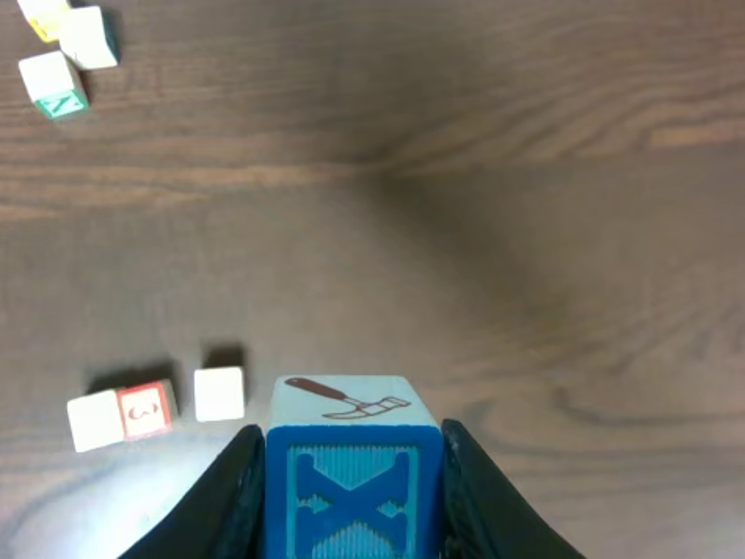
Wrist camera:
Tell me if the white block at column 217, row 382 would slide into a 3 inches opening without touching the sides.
Yep
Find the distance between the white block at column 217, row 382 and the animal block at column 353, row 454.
10.6 inches
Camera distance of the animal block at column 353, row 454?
3.2 inches
